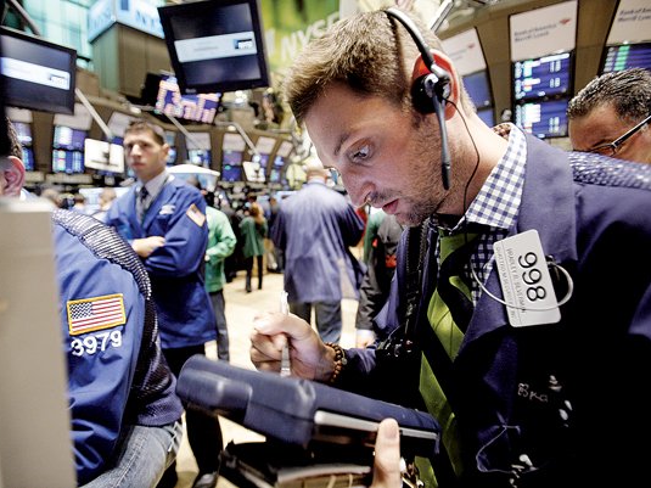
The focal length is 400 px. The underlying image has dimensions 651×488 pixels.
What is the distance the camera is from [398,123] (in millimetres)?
891

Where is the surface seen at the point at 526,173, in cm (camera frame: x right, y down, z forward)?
(42, -15, 84)

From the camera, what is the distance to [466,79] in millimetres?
5203

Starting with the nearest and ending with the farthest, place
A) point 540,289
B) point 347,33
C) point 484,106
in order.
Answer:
point 540,289, point 347,33, point 484,106

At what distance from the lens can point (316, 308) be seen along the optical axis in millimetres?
3550

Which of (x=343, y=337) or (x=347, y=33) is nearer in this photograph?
(x=347, y=33)

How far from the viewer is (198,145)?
416 inches

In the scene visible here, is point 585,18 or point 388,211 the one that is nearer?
point 388,211

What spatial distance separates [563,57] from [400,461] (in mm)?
5017

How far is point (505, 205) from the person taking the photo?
835mm

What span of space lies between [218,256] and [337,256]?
108 centimetres

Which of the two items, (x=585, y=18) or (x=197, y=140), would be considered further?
(x=197, y=140)

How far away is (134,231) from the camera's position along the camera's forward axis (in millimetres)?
2576

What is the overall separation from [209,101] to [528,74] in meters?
7.36

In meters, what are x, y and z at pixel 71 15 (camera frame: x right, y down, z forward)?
(-10.39, -9.33, 16.01)

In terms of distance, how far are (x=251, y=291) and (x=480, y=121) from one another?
20.7ft

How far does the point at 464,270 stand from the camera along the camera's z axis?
35.8 inches

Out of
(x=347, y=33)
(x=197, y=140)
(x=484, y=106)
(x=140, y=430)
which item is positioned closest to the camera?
(x=347, y=33)

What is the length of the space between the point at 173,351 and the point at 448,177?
2231 mm

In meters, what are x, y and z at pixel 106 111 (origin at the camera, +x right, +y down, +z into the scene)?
(-4.62, -2.80, 8.29)

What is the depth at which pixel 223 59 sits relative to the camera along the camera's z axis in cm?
336

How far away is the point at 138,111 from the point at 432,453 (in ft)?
33.0

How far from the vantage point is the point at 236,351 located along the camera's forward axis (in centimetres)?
415
